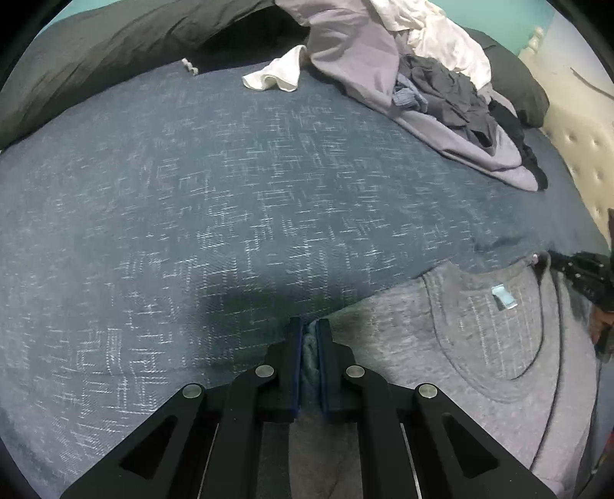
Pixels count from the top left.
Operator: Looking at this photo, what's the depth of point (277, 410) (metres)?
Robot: It's roughly 0.062 m from the lens.
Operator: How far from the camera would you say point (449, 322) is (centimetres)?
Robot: Approximately 12.0 cm.
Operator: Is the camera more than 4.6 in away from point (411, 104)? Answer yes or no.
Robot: yes
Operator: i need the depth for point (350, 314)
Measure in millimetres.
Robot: Looks like 119 mm.
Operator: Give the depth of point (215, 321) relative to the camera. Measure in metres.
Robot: Depth: 0.107 m.
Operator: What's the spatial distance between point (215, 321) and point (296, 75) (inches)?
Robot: About 11.3 in, straight-line.
